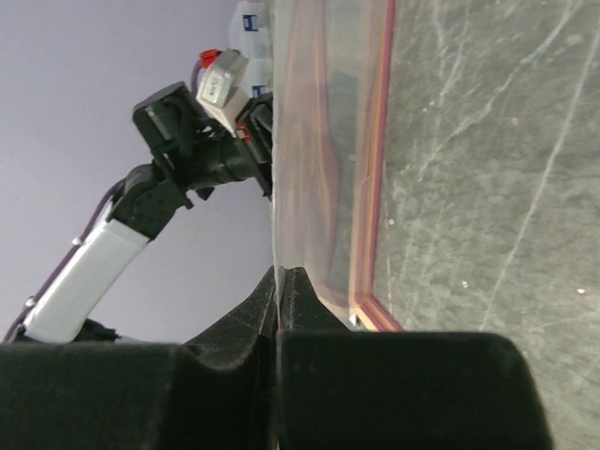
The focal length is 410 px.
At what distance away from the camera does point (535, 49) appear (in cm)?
23.0

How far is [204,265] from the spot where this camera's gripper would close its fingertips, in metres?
0.784

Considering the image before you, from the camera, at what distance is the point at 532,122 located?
24.1 cm

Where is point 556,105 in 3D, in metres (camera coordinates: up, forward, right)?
(0.067, 0.224, 0.144)

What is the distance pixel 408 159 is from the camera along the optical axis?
36.9 centimetres

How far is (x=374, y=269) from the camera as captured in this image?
46.8cm

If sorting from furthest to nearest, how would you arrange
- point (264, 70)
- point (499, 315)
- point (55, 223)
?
point (55, 223) → point (264, 70) → point (499, 315)

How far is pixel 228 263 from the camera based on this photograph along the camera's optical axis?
3.018 feet

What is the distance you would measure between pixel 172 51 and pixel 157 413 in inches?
35.04

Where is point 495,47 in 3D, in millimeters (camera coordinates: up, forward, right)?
(114, 258, 126)

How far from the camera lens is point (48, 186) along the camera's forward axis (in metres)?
0.779

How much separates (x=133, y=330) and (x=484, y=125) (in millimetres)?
828

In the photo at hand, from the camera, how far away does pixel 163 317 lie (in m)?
0.896

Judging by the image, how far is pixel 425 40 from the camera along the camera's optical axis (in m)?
0.321

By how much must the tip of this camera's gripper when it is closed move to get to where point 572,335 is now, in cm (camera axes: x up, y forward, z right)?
(-4.7, 8.7, 16.5)

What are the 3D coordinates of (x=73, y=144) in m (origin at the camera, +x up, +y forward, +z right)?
(0.154, 0.779, -0.435)

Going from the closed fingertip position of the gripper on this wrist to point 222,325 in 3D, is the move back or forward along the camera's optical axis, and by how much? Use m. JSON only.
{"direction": "back", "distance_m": 0.060}

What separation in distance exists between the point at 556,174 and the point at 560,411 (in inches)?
5.86

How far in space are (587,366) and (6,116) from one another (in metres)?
0.907

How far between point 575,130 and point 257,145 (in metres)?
0.276

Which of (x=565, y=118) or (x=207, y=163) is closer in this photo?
(x=565, y=118)

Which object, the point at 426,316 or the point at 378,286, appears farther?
the point at 378,286

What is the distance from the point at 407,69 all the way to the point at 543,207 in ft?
0.566

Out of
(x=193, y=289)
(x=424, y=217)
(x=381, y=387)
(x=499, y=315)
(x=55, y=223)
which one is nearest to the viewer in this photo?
(x=381, y=387)

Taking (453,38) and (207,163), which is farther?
(207,163)

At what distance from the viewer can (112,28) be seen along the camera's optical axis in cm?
76.5

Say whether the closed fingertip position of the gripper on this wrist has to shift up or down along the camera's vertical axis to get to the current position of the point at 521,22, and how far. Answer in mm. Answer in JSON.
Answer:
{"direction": "up", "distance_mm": 138}
